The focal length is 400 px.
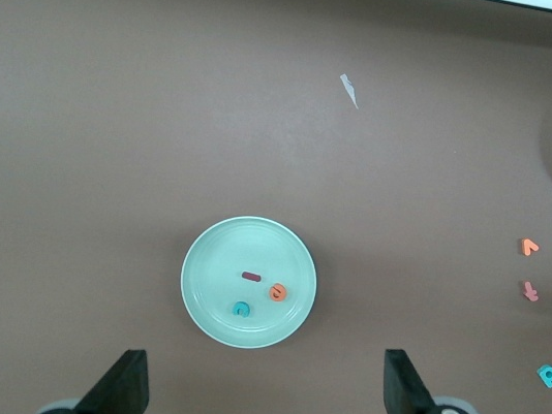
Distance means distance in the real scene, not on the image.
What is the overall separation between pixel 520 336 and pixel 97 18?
79.7cm

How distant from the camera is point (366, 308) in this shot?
0.609 meters

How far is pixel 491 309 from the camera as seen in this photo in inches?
23.73

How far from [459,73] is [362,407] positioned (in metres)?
0.531

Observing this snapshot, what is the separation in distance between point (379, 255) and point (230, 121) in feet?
0.989

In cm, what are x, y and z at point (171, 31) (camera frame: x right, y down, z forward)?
(-15.2, -25.5, 58.5)

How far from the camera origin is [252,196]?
1.972 feet

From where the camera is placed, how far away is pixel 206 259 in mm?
603

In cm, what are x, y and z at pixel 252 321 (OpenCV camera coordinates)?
(-3.5, 17.4, 60.8)

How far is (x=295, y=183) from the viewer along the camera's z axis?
1.961 ft

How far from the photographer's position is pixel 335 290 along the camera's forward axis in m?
0.608

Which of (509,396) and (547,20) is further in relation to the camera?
(509,396)

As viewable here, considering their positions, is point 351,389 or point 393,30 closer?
point 393,30

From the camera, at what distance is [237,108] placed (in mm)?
591

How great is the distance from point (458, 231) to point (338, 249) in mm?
185

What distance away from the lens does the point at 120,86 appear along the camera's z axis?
1.947ft

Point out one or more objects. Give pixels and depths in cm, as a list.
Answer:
- green plate [213,264]: 60.5 cm
